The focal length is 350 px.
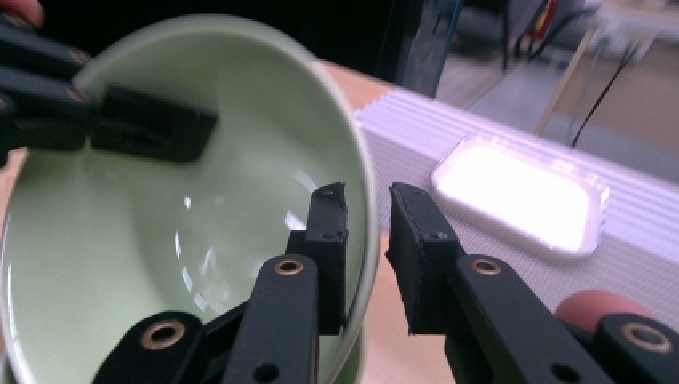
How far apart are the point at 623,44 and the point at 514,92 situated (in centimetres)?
138.8

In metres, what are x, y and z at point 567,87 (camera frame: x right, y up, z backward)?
(0.901, 0.411, -1.359)

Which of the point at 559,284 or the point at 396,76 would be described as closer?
the point at 559,284

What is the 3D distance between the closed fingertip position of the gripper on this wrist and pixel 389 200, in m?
0.222

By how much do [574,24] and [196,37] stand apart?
387.8 cm

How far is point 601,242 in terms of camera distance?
1.043 feet

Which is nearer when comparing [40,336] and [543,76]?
[40,336]

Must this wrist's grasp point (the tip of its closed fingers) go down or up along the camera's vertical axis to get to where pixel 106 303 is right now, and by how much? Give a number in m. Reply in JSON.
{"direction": "down", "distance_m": 0.033}

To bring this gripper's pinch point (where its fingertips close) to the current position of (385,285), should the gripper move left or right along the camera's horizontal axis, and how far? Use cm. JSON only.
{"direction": "right", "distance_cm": 2.5}

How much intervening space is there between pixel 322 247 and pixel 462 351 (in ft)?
0.106

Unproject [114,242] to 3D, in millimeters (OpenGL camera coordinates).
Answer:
(-85, -19, -132)

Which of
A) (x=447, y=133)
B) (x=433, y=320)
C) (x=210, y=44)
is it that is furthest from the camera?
(x=447, y=133)

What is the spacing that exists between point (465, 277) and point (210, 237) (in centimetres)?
10.6

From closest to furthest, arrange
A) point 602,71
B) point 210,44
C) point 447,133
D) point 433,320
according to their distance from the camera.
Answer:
point 433,320 → point 210,44 → point 447,133 → point 602,71

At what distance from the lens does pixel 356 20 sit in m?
1.339

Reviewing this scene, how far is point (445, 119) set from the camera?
1.604 ft

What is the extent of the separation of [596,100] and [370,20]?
2.955 ft

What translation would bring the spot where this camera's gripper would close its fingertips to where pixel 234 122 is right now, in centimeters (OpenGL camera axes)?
(-4.7, 3.2, -1.4)

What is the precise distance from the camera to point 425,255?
0.069m

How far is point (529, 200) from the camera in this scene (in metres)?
0.354

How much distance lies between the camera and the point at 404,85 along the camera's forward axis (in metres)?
1.594

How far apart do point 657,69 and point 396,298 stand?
1.461 m

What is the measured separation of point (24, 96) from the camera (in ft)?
0.320

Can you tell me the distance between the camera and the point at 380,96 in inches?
20.70

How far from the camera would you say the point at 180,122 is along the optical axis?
0.129 m

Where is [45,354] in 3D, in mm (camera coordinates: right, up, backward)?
(-84, -47, -99)

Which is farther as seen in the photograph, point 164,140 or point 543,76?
point 543,76
